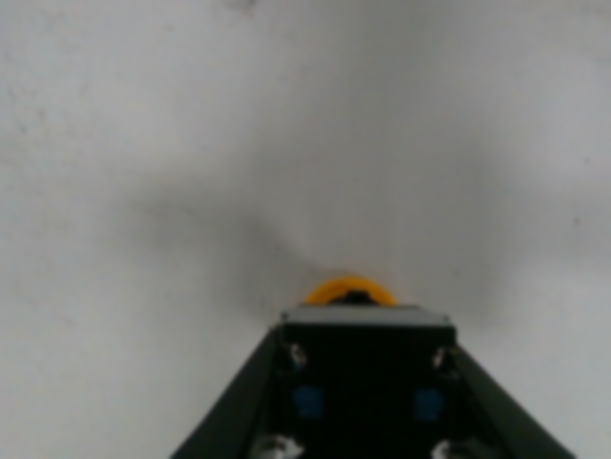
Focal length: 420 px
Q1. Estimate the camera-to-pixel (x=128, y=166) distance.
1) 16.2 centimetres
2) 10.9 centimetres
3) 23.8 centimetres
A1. 1)

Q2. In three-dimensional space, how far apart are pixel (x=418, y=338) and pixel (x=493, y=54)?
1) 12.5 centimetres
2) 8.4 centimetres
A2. 1)

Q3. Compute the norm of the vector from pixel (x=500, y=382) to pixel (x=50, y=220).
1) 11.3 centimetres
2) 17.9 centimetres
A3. 2)

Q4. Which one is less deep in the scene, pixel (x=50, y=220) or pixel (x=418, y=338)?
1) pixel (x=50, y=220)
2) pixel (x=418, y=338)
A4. 2)

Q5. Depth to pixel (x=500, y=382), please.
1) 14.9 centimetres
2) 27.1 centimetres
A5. 1)

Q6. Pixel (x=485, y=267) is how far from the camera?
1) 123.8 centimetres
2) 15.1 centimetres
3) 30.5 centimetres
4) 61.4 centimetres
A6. 2)

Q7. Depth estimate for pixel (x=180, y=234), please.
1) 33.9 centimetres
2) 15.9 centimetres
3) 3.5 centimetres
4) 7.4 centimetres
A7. 2)

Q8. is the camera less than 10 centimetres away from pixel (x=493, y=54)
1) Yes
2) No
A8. 2)

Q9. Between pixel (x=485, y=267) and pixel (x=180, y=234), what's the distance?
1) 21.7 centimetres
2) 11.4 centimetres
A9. 2)

